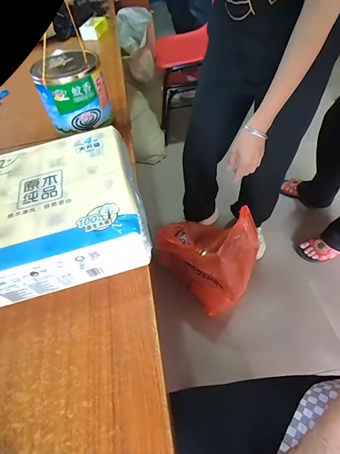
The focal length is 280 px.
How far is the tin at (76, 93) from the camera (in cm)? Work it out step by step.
Endpoints: (61, 50), (82, 132)
Actual span ≈ 19.2 cm
Span in pixels = √((82 − 61)² + (132 − 50)²) = 85 px
Depth = focal length × actual span ÷ span in pixels = 280 × 19.2 ÷ 85 = 63.2 cm
